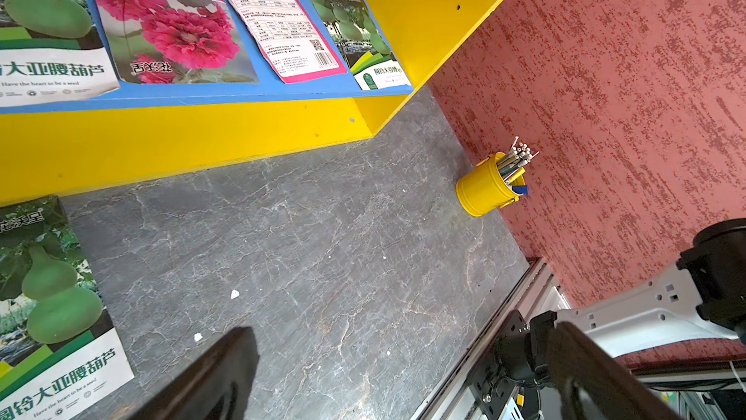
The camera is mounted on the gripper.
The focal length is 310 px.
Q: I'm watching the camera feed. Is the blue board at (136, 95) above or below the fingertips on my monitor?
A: above
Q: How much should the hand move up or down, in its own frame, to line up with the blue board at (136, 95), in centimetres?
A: up: 2.4 cm
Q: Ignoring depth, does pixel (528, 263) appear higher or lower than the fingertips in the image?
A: higher
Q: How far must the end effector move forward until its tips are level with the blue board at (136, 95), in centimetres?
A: ~17.8 cm
